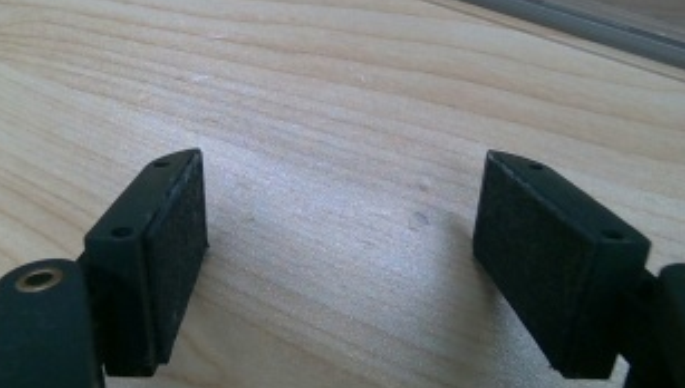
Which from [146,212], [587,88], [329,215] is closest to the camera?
[146,212]

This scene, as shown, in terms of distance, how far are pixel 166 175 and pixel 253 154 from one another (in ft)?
0.12

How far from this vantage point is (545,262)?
0.248ft

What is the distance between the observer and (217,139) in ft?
0.38

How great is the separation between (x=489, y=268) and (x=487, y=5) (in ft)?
0.27

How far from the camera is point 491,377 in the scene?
97 mm

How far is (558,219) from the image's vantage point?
7.3 cm

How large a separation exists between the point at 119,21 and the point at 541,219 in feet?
0.40

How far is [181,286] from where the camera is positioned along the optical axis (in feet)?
0.25

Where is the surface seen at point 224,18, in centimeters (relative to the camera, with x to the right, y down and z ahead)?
(-3.4, -5.0, 13.4)

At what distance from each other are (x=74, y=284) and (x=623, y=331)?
7.2 cm

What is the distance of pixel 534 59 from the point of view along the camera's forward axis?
135 millimetres

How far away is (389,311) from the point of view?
3.99 inches

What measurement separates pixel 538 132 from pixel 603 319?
6.5 centimetres

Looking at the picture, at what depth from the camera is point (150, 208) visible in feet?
0.22

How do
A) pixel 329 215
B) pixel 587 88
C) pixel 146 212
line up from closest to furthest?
pixel 146 212 < pixel 329 215 < pixel 587 88

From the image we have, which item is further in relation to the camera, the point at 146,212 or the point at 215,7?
the point at 215,7

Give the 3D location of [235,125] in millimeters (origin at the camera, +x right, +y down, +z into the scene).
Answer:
(-27, -17, 118)

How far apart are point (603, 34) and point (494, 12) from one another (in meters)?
0.03

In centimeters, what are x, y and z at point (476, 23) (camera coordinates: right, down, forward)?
(3.8, -4.9, 13.9)

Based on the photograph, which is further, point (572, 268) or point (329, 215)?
point (329, 215)

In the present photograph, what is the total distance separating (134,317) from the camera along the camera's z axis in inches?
2.52

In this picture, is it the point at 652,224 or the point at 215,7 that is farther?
the point at 215,7
